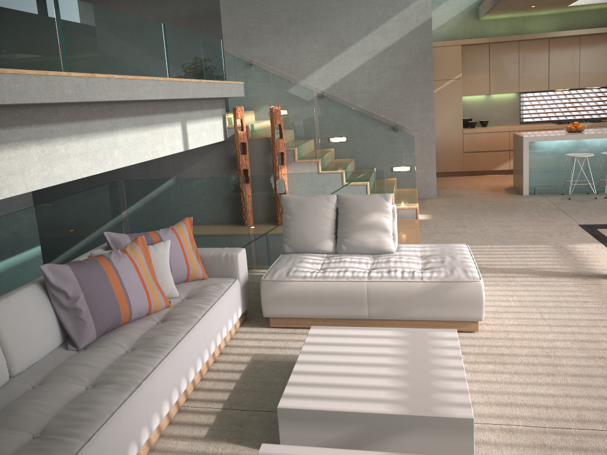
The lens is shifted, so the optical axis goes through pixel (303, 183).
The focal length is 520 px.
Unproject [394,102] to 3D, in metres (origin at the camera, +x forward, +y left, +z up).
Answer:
(8.17, -1.42, 1.26)

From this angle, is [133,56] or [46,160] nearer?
[46,160]

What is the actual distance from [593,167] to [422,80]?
2888 millimetres

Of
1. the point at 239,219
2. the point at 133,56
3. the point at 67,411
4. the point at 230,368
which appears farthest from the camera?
the point at 239,219

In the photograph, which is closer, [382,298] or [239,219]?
[382,298]

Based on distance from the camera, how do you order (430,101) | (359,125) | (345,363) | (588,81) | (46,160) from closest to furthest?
(345,363) < (46,160) < (359,125) < (430,101) < (588,81)

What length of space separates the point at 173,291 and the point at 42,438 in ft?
4.96

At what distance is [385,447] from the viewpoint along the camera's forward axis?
242 cm

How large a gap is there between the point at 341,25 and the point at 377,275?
5353 mm

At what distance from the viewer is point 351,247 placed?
14.2ft

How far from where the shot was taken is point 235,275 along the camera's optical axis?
13.0ft

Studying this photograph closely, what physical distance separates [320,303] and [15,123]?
2385mm

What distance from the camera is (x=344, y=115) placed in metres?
7.03

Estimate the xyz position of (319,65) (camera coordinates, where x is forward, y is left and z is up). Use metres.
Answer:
(8.30, -0.25, 1.87)

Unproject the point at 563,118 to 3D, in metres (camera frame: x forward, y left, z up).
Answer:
(10.32, -5.12, 1.29)

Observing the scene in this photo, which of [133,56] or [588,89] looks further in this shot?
[588,89]

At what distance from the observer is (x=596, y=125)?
9.51m

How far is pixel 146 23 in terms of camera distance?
4968 millimetres

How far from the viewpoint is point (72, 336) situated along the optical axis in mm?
2968

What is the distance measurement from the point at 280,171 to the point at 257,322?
10.5ft

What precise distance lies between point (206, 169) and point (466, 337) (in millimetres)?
4768

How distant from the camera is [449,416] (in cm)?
234

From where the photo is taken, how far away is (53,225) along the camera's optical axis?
4.47 m
